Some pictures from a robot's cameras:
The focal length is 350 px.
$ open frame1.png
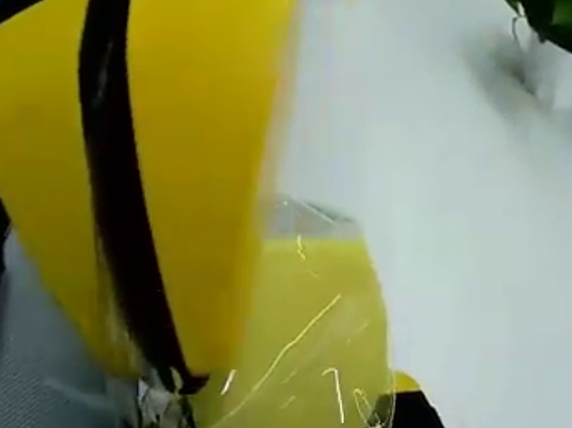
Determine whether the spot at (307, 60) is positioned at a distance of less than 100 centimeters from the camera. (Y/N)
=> Y
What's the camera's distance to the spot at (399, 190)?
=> about 44.0 centimeters
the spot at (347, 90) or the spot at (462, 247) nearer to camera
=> the spot at (462, 247)
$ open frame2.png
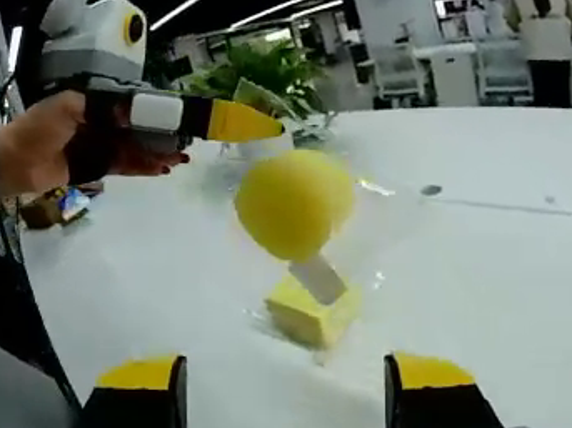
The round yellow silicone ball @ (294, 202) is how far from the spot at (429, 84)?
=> about 326.5 centimeters
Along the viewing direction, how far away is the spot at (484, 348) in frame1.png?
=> about 30.5 centimeters
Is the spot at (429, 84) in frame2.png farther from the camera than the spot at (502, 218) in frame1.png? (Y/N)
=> Y
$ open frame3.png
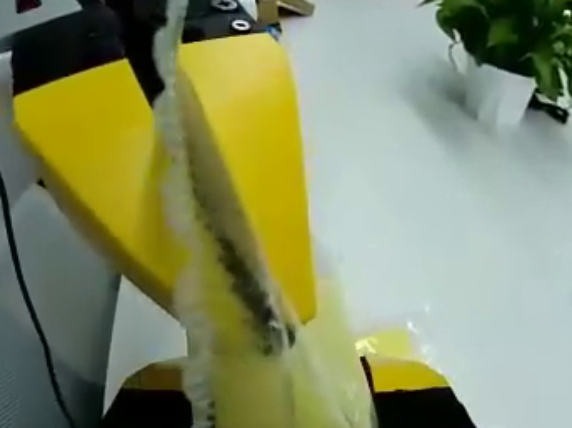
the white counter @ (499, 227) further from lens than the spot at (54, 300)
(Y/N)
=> Y
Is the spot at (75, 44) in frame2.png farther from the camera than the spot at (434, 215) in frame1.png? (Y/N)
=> N
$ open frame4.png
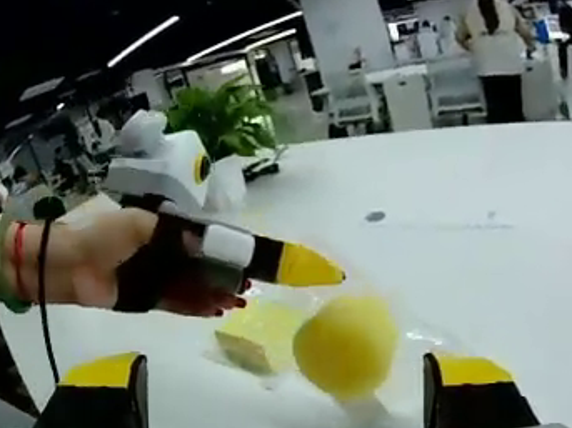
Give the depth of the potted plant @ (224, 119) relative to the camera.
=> about 82.3 centimeters
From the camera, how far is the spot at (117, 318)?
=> about 54.8 centimeters
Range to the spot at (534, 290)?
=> about 33.0 centimeters
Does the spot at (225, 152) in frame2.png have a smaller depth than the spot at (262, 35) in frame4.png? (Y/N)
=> Y
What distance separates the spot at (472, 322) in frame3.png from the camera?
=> about 34.1 centimeters
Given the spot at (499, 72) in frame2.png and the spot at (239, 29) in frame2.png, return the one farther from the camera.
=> the spot at (239, 29) in frame2.png
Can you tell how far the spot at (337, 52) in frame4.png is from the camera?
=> about 506.8 centimeters
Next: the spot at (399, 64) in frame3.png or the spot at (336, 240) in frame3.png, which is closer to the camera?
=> the spot at (336, 240) in frame3.png
